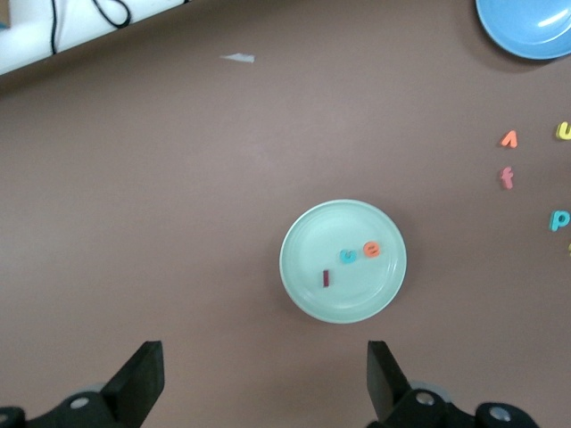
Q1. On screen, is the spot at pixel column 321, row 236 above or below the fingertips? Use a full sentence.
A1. In the camera image, the spot at pixel column 321, row 236 is above the fingertips.

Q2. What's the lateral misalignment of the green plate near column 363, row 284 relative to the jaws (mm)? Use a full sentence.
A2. The sideways correction needed to align the end effector with the green plate near column 363, row 284 is 132 millimeters to the right.

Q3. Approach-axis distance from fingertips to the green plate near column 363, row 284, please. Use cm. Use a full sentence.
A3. Looking down the gripper's axis, the fingertips are behind the green plate near column 363, row 284 by 39.1 centimeters.

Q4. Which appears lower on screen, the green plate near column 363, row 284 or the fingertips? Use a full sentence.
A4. The fingertips are lower in the picture.

